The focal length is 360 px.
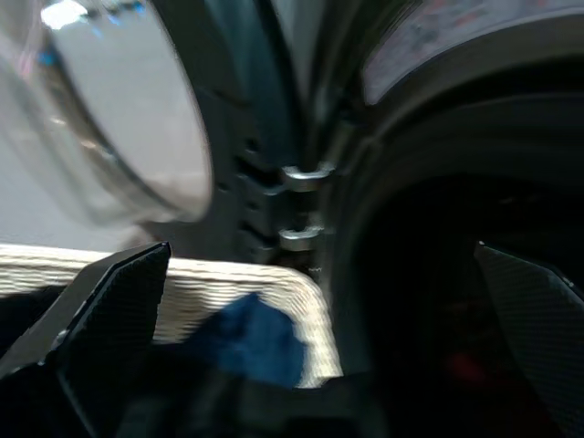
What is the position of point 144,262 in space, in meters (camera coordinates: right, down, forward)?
(-0.037, 0.011, 0.089)

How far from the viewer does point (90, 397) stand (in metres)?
0.066

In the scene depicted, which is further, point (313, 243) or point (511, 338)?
point (313, 243)

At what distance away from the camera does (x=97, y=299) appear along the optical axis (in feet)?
0.232

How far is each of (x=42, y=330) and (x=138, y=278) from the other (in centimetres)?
2.5

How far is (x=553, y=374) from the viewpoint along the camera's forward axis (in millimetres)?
77

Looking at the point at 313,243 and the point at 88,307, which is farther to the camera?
the point at 313,243

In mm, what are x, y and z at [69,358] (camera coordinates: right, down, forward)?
(-38, 24, 61)

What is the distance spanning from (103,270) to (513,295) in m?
0.098

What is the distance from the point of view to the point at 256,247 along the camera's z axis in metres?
0.288

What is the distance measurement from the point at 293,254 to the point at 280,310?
0.045 meters

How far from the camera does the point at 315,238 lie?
0.898 ft

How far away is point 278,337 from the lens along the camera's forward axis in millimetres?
258

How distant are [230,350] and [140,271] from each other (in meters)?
0.182

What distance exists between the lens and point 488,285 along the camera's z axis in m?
0.098

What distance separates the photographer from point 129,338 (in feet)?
0.267

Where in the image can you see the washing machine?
(429, 274)
